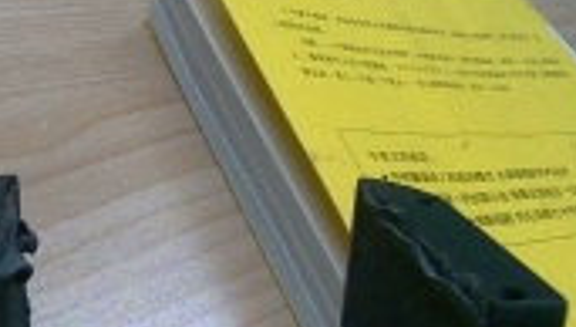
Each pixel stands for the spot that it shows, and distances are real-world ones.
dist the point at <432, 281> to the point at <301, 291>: 0.080 m
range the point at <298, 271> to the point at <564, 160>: 0.095 m
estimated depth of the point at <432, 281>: 0.088 m
